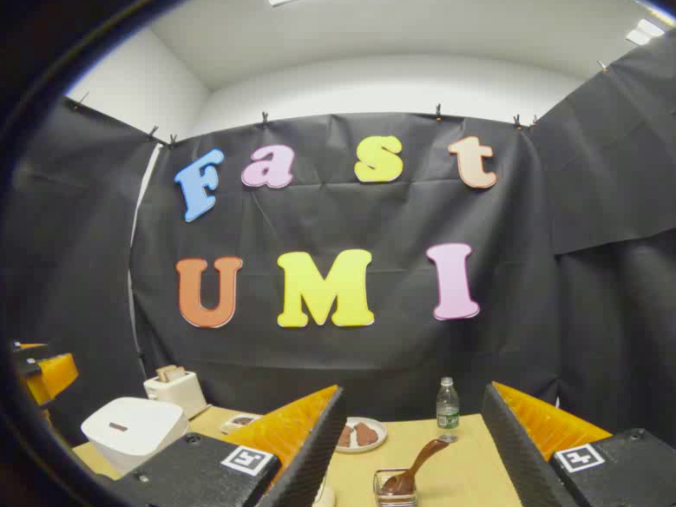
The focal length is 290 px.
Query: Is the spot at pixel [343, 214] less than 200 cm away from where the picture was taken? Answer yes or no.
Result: Yes.
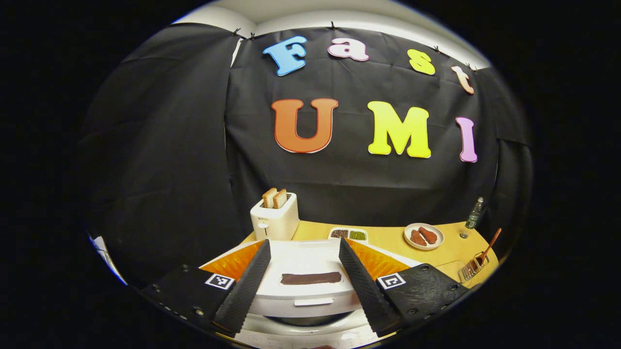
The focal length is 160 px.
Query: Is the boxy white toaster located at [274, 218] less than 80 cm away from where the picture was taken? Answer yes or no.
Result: Yes.
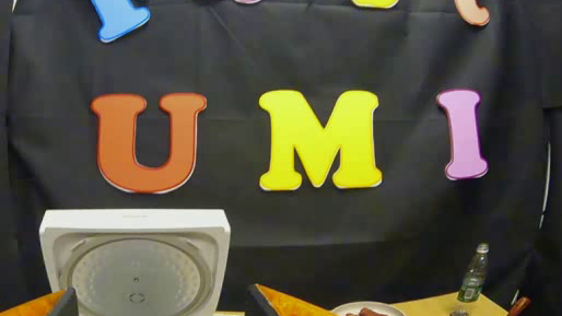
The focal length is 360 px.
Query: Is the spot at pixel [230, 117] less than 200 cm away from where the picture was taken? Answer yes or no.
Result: Yes.
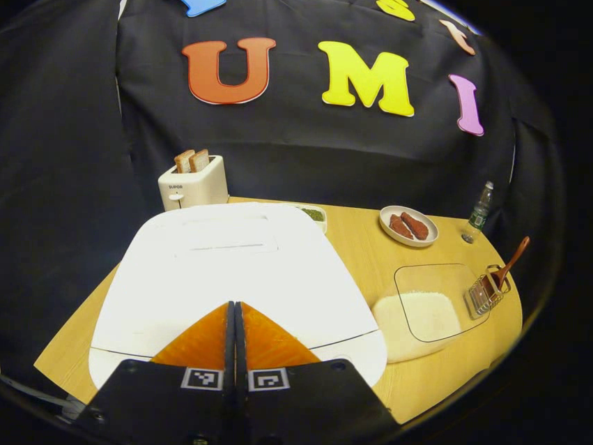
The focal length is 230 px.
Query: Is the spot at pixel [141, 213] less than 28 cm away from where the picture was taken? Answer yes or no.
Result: No.
